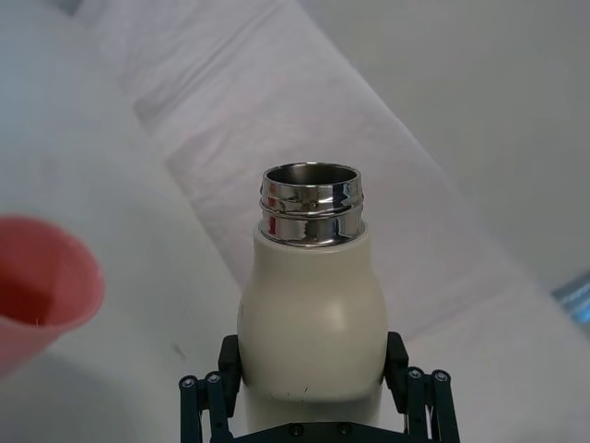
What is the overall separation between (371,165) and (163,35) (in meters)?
0.46

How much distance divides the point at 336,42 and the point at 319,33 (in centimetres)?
31.1

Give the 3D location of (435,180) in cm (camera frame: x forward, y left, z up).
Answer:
(48.2, -18.2, 6.2)

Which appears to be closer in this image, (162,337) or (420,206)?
(162,337)

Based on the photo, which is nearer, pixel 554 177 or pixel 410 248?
pixel 410 248

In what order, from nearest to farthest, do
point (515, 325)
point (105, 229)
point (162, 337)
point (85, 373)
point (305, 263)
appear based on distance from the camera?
point (305, 263)
point (85, 373)
point (162, 337)
point (105, 229)
point (515, 325)

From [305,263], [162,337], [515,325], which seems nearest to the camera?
[305,263]

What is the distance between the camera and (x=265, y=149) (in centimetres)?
57.1

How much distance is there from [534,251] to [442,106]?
0.33 m

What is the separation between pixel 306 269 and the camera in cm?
13.9

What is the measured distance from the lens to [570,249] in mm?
626

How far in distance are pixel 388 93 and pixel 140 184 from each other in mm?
566

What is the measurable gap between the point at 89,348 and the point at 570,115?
0.80m

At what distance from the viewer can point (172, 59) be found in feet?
2.12

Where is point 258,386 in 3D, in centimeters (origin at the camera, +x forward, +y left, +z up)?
(15.2, 1.7, -6.7)

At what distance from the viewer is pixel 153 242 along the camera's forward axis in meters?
0.41

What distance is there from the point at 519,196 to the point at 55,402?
73.8cm

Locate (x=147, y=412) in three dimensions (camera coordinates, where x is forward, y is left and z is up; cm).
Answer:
(26.6, 11.2, -13.7)

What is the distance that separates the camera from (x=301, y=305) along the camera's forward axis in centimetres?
14.1

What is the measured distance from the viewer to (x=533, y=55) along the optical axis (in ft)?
2.22

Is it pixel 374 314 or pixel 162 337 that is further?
pixel 162 337

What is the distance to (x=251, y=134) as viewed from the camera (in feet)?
1.91

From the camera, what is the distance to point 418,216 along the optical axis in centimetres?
48.2
